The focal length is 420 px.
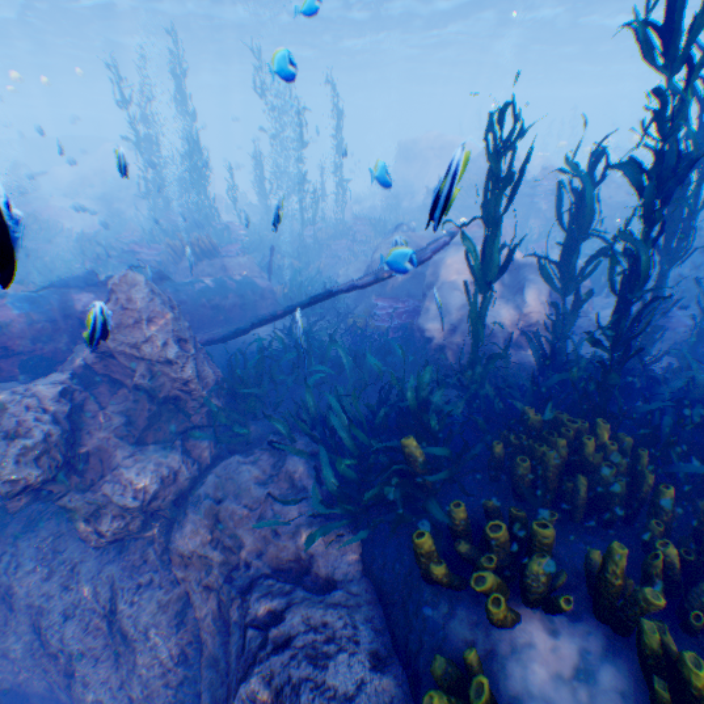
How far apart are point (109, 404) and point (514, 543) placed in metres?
5.69

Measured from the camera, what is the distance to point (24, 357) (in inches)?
269

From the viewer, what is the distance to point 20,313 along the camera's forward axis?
266 inches

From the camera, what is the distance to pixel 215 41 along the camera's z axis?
33027 millimetres

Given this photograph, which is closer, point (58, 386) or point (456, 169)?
point (456, 169)

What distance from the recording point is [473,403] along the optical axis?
236 inches

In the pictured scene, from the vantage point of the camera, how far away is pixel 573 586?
3245 millimetres

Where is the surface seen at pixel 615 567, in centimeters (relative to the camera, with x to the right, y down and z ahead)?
(177, 145, 277)

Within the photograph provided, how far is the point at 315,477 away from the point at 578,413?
3.20 metres

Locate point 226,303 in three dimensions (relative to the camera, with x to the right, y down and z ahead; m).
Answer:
(-3.03, -1.17, 10.21)

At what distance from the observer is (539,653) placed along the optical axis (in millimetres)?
2841

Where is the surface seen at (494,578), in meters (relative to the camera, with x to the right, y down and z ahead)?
(1.06, 1.68, 3.06)

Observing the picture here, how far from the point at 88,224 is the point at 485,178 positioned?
31.3 metres

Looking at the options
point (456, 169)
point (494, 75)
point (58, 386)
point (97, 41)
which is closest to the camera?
point (456, 169)

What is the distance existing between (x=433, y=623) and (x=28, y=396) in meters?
5.45

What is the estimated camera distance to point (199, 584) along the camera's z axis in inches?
188

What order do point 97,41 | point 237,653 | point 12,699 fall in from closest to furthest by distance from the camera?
point 237,653 → point 12,699 → point 97,41

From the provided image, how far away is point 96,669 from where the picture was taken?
5.60m

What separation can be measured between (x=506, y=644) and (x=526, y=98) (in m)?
81.2

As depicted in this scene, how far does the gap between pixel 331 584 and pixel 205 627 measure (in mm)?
1552

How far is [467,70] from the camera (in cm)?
4500

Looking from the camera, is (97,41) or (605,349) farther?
(97,41)

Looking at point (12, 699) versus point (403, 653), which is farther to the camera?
point (12, 699)
